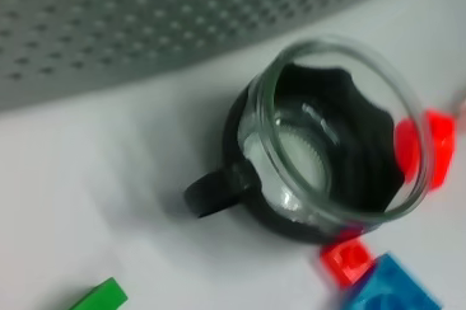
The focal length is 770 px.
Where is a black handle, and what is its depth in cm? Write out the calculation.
Position in the image: (220, 189)
Opposite edges: (187, 203), (256, 175)
Apparent size = sqrt((256 - 187)^2 + (203 - 175)^2) = 74 px
Actual size: about 2.7 cm
Depth = focal length * actual size / apparent size = 770 * 2.7 / 74 = 28.1 cm
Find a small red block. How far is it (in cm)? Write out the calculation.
Position in the image: (348, 259)
Opposite edges: (329, 272), (365, 247)
Apparent size = sqrt((365 - 329)^2 + (272 - 247)^2) = 44 px
Actual size: about 1.8 cm
Depth = focal length * actual size / apparent size = 770 * 1.8 / 44 = 31.5 cm
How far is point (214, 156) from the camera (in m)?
0.312
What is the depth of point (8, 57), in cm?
22.6
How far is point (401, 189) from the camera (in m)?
0.306
